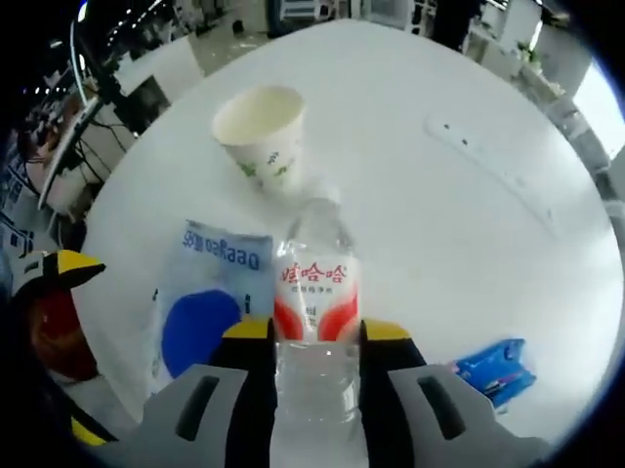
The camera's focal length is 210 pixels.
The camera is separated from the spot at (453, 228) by one hundred seventy-one millimetres.
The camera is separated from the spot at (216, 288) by one hundred fifty-four millimetres.
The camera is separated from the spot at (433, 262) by one hundred sixty-one millimetres.
